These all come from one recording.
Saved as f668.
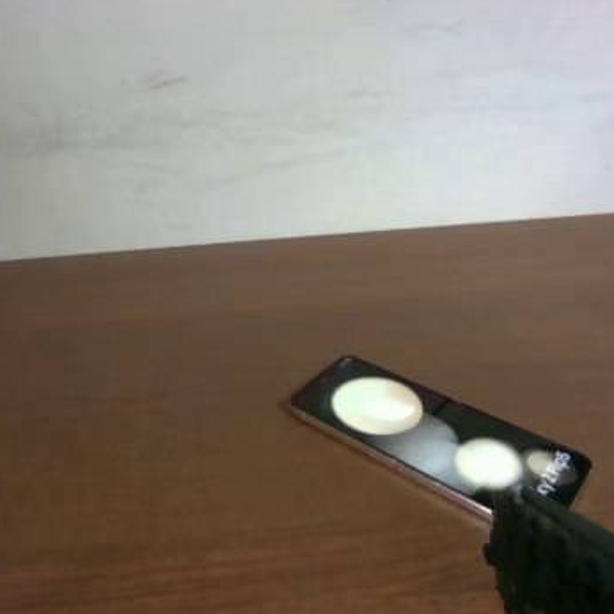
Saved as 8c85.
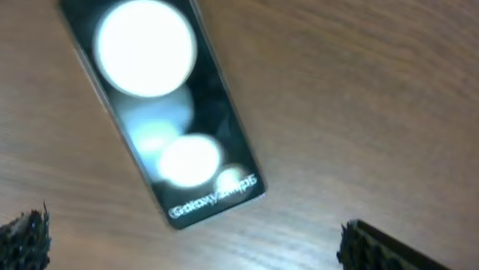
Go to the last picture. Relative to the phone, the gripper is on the right.
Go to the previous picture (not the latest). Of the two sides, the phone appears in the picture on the right.
